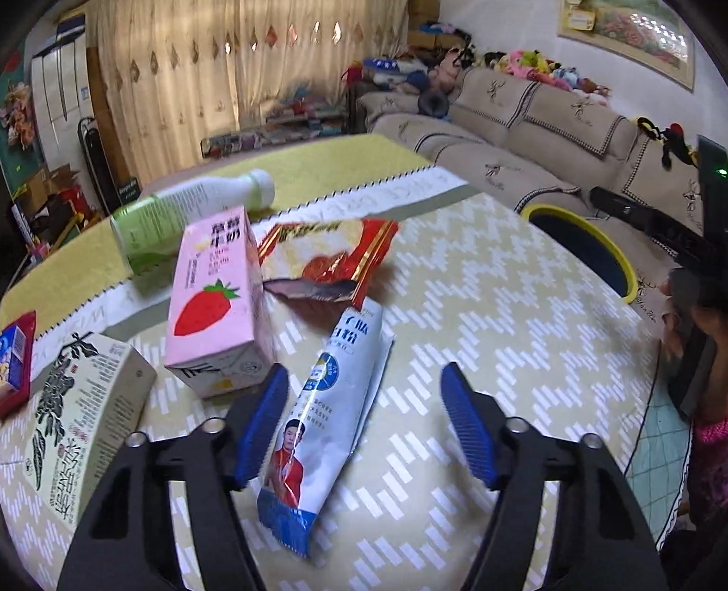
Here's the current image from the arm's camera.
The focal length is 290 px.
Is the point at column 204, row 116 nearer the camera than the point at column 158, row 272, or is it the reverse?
point at column 158, row 272
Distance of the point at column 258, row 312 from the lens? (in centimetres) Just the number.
14.8
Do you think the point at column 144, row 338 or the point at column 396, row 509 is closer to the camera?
point at column 396, row 509
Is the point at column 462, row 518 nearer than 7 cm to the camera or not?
no
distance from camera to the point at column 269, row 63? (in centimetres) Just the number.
184.9
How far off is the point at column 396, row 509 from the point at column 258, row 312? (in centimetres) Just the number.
12.4
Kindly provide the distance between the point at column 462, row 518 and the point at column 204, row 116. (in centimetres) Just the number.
295.1
